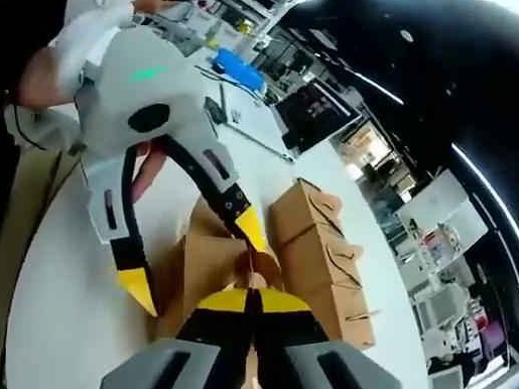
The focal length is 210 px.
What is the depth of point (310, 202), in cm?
33.3
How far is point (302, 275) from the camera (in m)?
0.272
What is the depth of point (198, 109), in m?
0.124
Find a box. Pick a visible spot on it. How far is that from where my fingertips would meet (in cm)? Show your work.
Where the fingertips would meet: pixel (271, 274), depth ≈ 12.8 cm
Box: pixel (303, 207), depth ≈ 33.0 cm
Ahead = object depth − fingertip depth = 33.0 − 12.8 = 20.2 cm
Right of the fingertips ≈ 6.8 cm
Down from the fingertips ≈ -2.5 cm
Total distance = √(ahead² + right² + down²) = √(20.2² + 6.8² + (-2.5)²) = 21.5 cm
